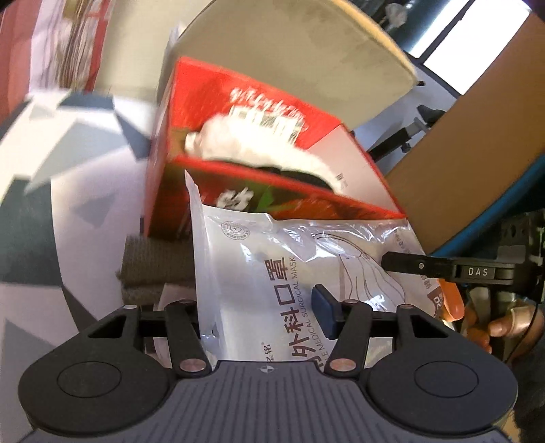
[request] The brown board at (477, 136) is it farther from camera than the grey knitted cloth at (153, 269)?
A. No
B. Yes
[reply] B. Yes
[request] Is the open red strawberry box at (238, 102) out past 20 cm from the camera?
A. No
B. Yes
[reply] B. Yes
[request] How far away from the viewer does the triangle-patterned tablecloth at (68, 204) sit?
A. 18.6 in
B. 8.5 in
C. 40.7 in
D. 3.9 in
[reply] B. 8.5 in
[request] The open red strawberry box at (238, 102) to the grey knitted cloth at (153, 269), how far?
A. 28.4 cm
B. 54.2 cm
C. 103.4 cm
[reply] A. 28.4 cm
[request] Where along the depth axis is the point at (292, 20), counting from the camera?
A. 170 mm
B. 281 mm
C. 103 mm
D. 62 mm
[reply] B. 281 mm
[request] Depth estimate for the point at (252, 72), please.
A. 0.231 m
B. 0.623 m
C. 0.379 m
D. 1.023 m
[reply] C. 0.379 m
